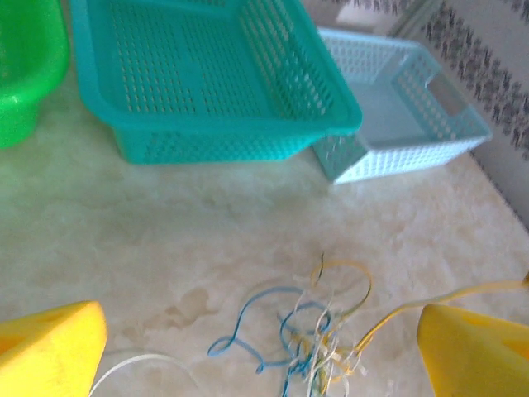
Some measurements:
<question>Suppose a fan blew on the green basket located at (34, 36) from the side that faces away from the centre of the picture. Which way would it get pushed, right or left?
A. left
B. right</question>
<answer>B</answer>
<question>If the left and right halves of the photo were swapped, would the part of the green basket located at (34, 36) end up in the left half?
A. no
B. yes</question>
<answer>A</answer>
